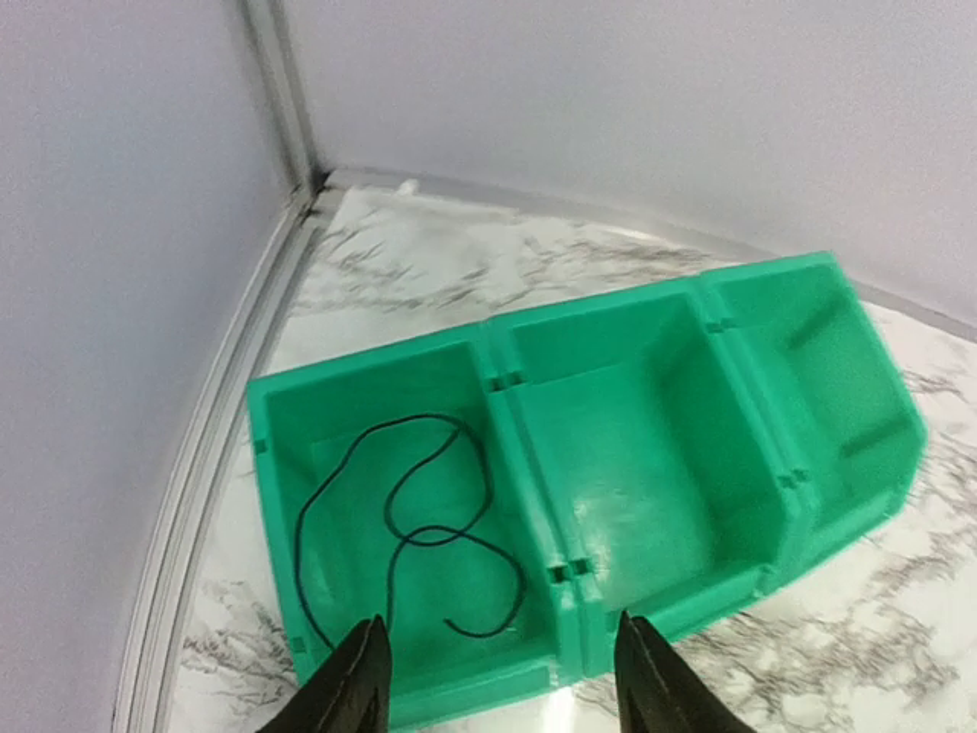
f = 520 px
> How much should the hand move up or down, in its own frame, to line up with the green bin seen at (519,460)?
down: 3.7 cm
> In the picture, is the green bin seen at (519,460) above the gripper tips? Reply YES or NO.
YES
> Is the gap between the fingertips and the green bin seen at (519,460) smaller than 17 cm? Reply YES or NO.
YES
